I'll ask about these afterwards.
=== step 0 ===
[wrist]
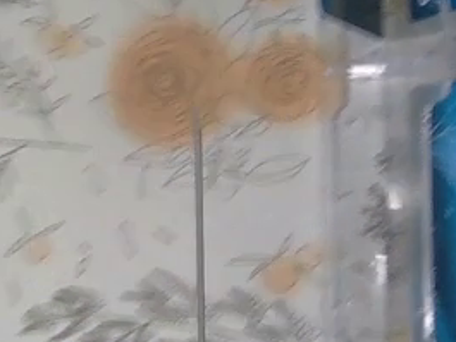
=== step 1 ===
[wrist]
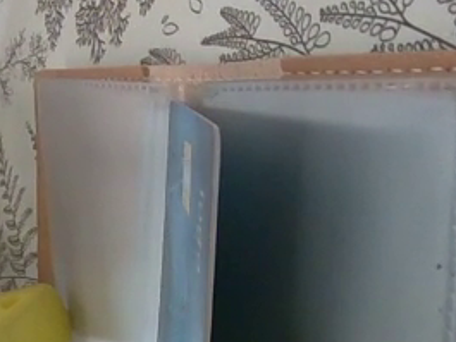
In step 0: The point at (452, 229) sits 188 mm from the camera.
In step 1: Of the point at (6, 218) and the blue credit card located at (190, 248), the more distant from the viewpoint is the point at (6, 218).
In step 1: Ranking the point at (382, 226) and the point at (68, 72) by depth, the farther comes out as the point at (68, 72).
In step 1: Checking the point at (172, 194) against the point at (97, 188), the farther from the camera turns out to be the point at (97, 188).
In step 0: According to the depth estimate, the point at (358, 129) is 232 mm from the camera.
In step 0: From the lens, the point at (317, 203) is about 235 mm away.
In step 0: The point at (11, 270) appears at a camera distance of 248 mm.
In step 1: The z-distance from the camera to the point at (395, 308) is 91 mm.
